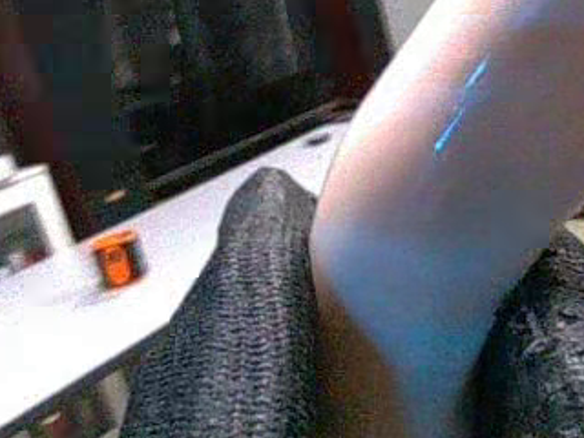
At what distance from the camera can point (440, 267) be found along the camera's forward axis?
6.8 cm

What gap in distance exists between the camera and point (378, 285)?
6.9 cm

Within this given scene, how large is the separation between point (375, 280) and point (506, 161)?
0.053ft

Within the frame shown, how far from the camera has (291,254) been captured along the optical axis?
71mm

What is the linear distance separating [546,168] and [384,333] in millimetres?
22

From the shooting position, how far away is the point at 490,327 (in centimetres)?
7.2

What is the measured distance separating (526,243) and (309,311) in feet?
0.069

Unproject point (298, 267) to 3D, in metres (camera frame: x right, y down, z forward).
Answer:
(0.001, 0.005, 0.071)

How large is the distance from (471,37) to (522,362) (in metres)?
0.029

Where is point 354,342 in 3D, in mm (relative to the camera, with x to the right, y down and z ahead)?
(6, 12, 73)

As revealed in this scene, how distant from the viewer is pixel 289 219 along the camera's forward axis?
0.246 feet

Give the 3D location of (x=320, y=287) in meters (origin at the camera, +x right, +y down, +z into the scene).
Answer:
(0.003, 0.007, 0.073)

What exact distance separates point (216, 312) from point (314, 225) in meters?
0.014

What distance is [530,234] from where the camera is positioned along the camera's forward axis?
0.068 metres

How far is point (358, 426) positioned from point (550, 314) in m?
0.024

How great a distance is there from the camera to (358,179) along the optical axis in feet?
0.227

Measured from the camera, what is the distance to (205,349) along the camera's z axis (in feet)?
0.202

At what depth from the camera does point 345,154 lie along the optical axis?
0.241 feet
